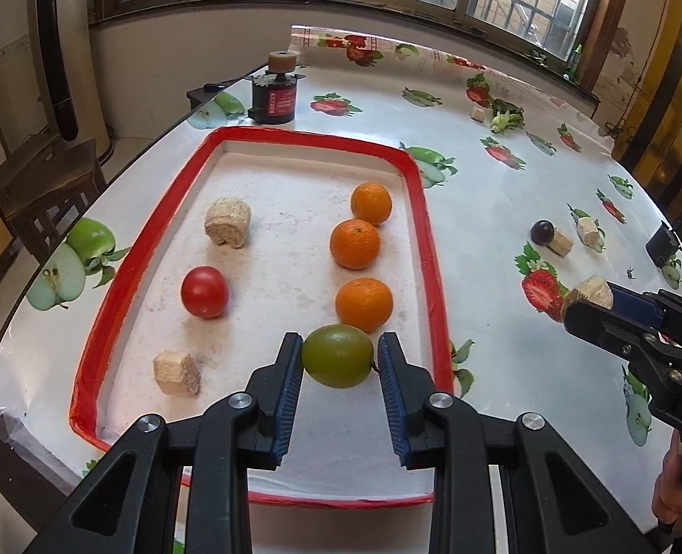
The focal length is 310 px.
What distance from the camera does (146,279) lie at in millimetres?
189

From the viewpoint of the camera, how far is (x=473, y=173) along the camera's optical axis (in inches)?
13.75

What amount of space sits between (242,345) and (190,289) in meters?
0.046

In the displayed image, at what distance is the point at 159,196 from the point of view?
0.240 m

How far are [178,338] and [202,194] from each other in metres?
0.140

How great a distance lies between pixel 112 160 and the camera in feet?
4.690

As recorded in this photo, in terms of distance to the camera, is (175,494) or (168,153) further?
(168,153)

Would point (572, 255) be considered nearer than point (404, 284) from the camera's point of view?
No

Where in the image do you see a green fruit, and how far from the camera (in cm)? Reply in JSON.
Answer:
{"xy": [338, 355], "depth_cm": 11.2}

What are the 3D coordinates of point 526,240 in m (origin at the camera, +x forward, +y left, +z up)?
(0.289, -0.198, 0.037)

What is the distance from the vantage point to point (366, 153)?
29.8 centimetres

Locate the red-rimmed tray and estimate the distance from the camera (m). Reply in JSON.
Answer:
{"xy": [425, 253], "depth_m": 0.224}

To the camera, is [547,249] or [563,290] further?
[547,249]

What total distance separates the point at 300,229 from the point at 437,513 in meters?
0.221

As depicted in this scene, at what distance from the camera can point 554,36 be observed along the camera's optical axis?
2.979 ft

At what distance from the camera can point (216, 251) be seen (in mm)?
220

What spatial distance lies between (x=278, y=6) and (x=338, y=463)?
1525 mm

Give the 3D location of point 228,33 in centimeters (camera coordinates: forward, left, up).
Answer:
(105.7, 53.2, 113.9)

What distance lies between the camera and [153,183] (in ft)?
0.792

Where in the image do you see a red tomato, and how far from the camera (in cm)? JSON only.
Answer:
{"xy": [204, 291], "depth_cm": 17.1}

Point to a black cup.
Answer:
[662, 243]
